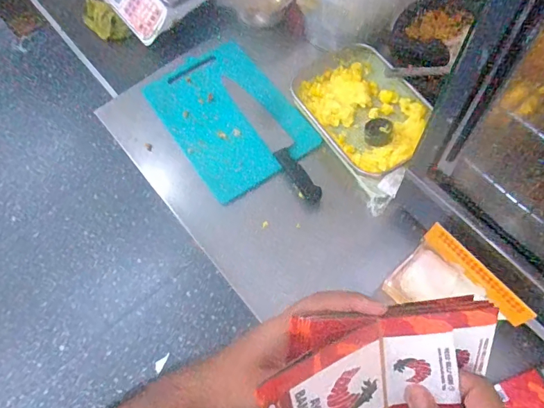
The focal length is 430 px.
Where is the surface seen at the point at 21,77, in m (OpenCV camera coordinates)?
(-1.136, -0.574, 1.930)

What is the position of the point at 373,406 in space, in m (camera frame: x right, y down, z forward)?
(0.082, 0.164, 0.343)

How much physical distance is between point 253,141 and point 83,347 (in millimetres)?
1149

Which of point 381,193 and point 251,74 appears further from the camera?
point 251,74

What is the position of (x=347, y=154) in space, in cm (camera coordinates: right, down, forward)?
(14.8, -9.7, 83.6)

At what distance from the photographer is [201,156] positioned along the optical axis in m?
0.87

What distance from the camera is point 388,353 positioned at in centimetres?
33.5

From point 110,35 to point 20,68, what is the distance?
1.33m

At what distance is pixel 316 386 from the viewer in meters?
0.31

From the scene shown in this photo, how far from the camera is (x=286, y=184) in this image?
0.83 metres

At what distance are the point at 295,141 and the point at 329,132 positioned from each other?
0.242 feet

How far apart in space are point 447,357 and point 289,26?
2.628 ft

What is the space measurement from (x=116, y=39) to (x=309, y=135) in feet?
1.77

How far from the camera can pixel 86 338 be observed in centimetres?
156.4

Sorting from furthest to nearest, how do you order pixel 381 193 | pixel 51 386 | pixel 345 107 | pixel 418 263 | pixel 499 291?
pixel 51 386, pixel 345 107, pixel 381 193, pixel 418 263, pixel 499 291

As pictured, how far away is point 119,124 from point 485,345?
0.83m

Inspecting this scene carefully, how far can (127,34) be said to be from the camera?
100.5 centimetres

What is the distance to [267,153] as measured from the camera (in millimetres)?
858

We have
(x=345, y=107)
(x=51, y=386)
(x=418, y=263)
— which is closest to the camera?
(x=418, y=263)

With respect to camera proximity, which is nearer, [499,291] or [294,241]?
[499,291]

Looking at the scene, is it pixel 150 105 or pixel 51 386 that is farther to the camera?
pixel 51 386

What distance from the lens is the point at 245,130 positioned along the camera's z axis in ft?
2.90

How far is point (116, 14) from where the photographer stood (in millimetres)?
1010
